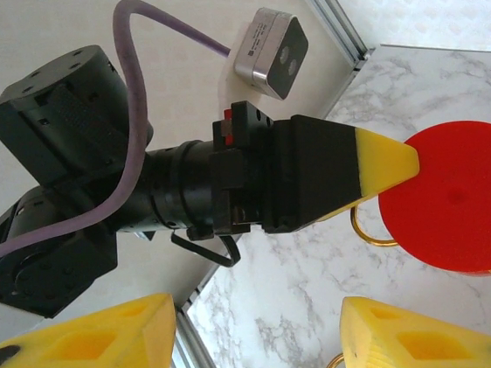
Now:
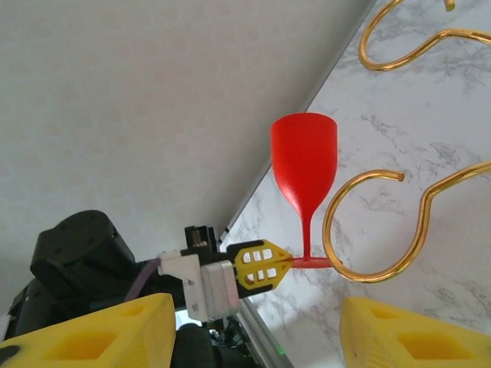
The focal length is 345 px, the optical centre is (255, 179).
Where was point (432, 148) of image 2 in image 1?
hidden
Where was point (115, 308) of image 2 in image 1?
on the gripper
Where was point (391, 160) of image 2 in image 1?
[362, 244]
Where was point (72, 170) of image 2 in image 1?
hidden
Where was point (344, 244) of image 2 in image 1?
[316, 323]
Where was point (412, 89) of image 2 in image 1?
hidden
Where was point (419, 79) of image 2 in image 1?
hidden
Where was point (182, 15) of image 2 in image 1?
[169, 86]
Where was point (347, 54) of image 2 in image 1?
hidden
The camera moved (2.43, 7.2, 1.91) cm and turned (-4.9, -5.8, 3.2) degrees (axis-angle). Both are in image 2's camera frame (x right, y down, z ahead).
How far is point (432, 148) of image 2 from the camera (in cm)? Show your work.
In image 1: hidden, so can't triangulate
Estimated depth ~ 46.8 cm
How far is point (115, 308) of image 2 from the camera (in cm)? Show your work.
In image 1: it moves with the camera, so can't triangulate
Estimated depth ~ 8.1 cm
